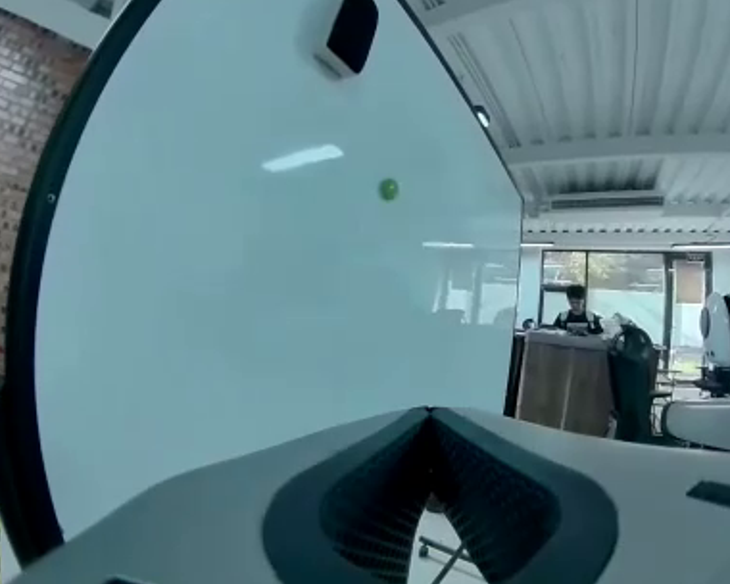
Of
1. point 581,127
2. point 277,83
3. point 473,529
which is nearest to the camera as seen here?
point 473,529

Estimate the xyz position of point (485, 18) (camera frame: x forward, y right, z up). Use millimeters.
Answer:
(1076, 568, 1491)

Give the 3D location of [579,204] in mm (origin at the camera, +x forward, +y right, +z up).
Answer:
(2966, 2736, 1115)

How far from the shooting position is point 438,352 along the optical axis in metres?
0.53

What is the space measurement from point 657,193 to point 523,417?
3.09 meters

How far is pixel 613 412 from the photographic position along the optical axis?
1.18 m

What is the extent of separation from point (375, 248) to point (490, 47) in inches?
80.22

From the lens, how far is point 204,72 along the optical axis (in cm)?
19.2

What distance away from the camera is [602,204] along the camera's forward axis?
2749mm

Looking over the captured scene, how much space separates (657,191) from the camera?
2.23 metres

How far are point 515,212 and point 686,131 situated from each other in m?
2.51

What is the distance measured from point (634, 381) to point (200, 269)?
1690 millimetres

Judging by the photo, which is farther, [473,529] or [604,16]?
[604,16]

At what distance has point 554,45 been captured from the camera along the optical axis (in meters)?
1.21

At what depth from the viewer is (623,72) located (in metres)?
1.15

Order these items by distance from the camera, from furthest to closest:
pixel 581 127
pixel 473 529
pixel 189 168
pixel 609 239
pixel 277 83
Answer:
pixel 609 239
pixel 581 127
pixel 277 83
pixel 189 168
pixel 473 529

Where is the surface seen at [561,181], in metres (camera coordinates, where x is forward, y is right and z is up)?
(2.925, 2.443, 1.392)

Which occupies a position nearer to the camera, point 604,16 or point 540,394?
point 604,16

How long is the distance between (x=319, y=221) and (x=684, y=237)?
237.49 inches

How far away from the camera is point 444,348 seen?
0.55m

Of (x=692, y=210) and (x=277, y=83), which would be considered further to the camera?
(x=692, y=210)

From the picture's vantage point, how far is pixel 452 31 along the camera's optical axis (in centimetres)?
123.4

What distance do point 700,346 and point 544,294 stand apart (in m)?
3.19
